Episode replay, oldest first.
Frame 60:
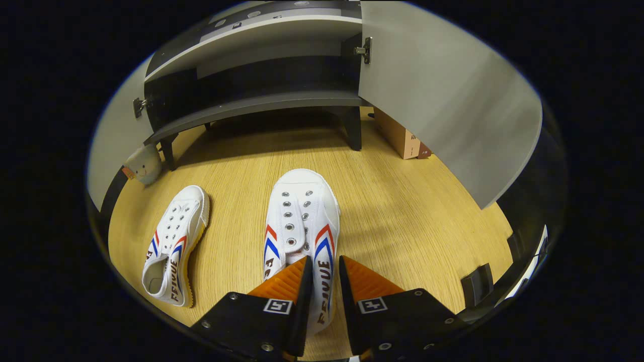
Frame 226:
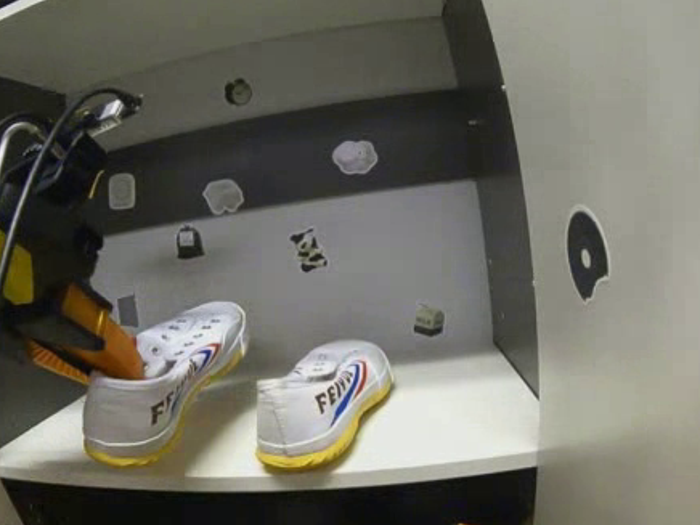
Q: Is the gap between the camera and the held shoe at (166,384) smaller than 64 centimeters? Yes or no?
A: Yes.
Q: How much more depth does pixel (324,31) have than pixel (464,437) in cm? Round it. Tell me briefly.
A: by 21 centimeters
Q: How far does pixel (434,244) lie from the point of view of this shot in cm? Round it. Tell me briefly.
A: Approximately 60 centimeters.
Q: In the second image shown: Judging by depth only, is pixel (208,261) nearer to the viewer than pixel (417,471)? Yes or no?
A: No.
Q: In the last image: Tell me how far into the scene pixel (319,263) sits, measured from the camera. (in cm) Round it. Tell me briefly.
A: 61 centimeters, roughly.
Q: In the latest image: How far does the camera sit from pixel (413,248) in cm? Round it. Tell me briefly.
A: About 60 centimeters from the camera.
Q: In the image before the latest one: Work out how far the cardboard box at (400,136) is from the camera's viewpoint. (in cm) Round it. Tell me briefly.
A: Its depth is about 26 centimeters.
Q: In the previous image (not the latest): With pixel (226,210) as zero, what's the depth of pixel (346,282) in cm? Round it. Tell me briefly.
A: That's about -10 centimeters.
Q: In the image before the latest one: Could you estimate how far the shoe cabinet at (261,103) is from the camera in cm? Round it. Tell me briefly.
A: The depth is 20 centimeters.
